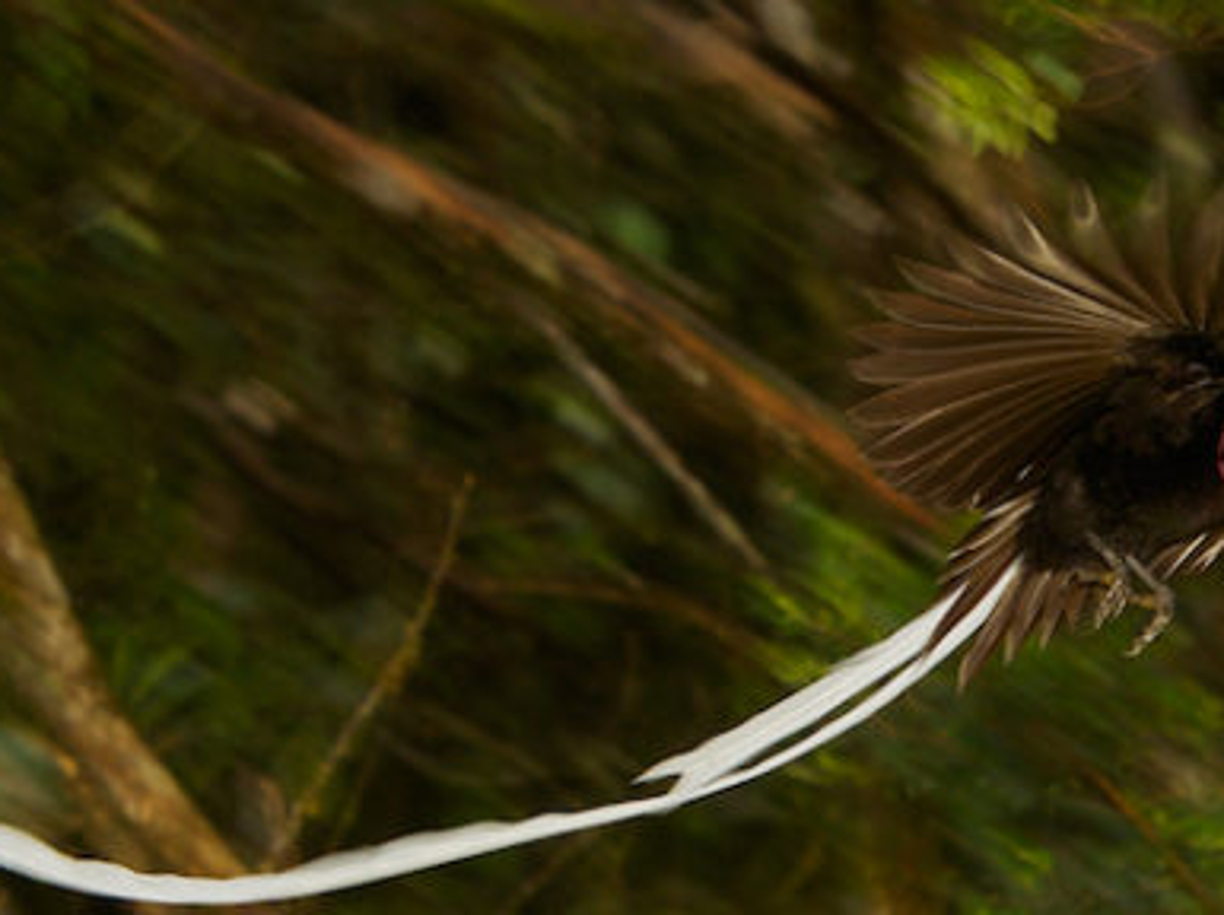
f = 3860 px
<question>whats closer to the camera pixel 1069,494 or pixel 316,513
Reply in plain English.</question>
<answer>Between pixel 1069,494 and pixel 316,513, the lens is nearest to pixel 1069,494.</answer>
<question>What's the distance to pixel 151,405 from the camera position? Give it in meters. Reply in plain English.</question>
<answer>The distance from the camera to pixel 151,405 is 2.79 metres.</answer>
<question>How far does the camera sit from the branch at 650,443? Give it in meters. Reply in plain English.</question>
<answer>From where the picture was taken, the branch at 650,443 is about 2.66 metres away.</answer>
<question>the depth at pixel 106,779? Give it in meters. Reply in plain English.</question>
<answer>Pixel 106,779 sits 2.50 metres from the camera.</answer>
